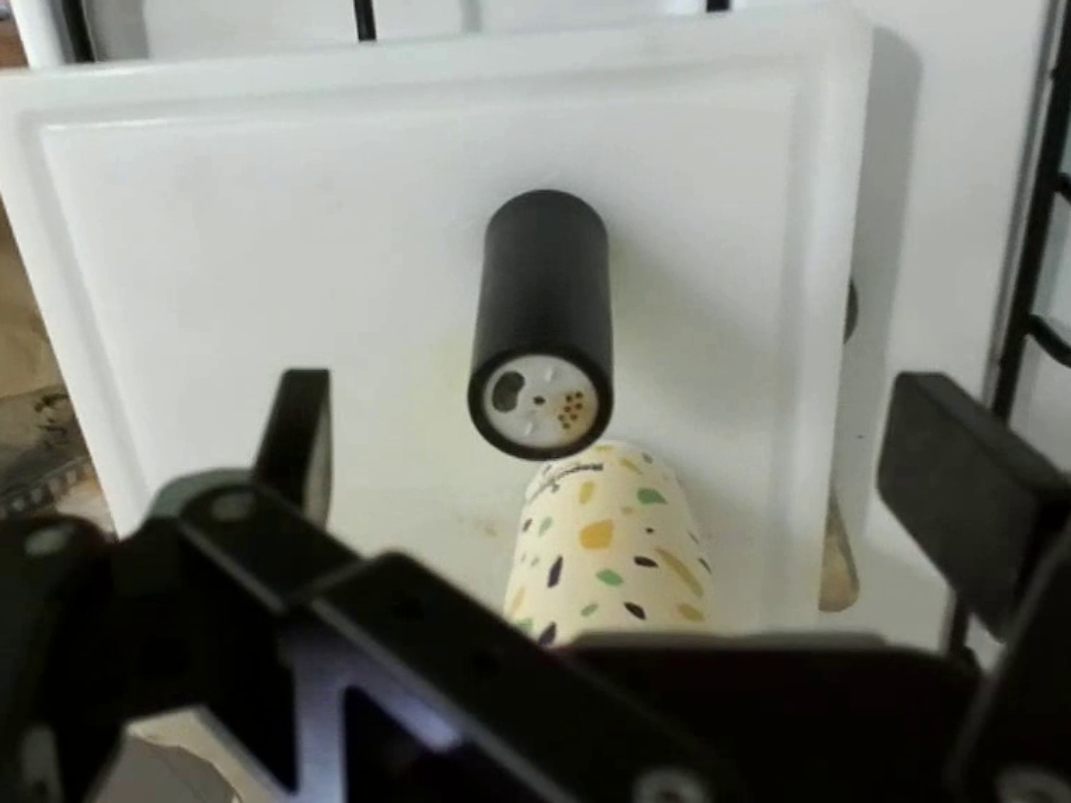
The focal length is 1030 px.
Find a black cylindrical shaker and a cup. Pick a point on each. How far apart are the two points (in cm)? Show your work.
Black cylindrical shaker: pixel (544, 285), depth ≈ 28.1 cm
Cup: pixel (606, 551), depth ≈ 31.8 cm
Difference across the image ≈ 8.5 cm
Depth difference = 31.8 − 28.1 = 3.7 cm
Distance = √(difference across the image² + depth difference²) = √(8.5² + 3.7²) = 9.3 cm
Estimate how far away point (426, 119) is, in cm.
32.8
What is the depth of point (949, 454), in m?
0.14
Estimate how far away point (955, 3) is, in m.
0.33
